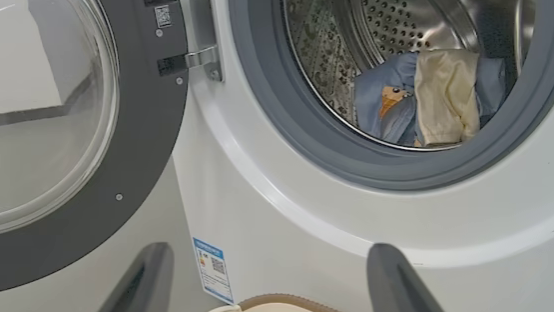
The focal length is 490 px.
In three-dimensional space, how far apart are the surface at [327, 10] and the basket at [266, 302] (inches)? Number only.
15.0
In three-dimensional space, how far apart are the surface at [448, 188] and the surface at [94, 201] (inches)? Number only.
13.6
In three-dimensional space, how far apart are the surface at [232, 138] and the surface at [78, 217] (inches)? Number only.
7.5
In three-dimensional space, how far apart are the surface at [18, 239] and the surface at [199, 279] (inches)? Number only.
14.9
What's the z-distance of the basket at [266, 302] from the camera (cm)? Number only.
57.2
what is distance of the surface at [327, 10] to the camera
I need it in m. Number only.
0.661
